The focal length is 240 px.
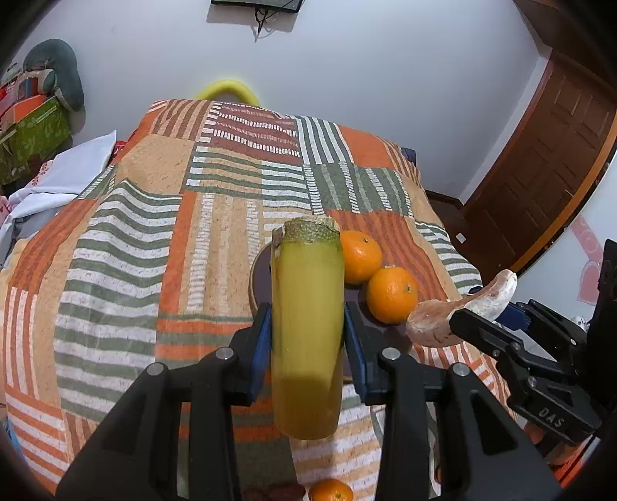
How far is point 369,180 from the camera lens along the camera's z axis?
1.435ft

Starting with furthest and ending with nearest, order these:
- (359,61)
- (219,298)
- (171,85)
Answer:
1. (359,61)
2. (171,85)
3. (219,298)

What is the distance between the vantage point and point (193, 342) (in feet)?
0.581

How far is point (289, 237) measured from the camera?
0.342 feet

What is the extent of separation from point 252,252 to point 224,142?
0.741 feet

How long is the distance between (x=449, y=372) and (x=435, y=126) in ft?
5.691

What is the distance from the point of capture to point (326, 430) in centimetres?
9.1

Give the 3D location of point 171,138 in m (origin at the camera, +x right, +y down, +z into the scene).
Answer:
(-0.232, -0.185, 0.318)

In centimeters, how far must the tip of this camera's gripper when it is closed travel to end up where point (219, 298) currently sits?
12.2

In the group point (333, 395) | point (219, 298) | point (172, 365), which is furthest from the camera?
point (219, 298)

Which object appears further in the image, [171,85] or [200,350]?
[171,85]

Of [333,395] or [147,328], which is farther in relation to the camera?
[147,328]

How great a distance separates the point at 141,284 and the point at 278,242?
17.8 cm

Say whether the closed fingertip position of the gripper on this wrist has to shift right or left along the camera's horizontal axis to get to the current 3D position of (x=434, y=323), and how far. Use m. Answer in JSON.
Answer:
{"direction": "right", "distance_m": 0.090}

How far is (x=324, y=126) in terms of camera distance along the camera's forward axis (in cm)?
51.7

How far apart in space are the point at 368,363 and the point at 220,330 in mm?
159

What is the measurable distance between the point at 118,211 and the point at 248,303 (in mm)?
189

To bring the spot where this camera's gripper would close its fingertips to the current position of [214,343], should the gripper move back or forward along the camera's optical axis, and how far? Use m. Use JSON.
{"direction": "forward", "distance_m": 0.053}

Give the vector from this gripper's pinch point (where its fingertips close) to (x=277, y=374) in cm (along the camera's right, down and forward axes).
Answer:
(-1.4, 2.2, -3.4)

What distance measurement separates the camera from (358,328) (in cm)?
9.3

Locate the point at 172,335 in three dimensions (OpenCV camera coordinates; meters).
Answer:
(-0.121, 0.077, 0.173)

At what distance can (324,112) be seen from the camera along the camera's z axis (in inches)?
45.54

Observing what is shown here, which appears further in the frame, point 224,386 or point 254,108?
point 254,108

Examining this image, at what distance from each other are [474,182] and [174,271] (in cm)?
234.6

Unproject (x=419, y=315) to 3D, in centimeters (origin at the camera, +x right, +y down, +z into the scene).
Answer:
(8.6, 5.2, 16.5)

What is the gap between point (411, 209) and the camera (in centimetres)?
44.4

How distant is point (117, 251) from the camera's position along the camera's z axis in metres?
0.188
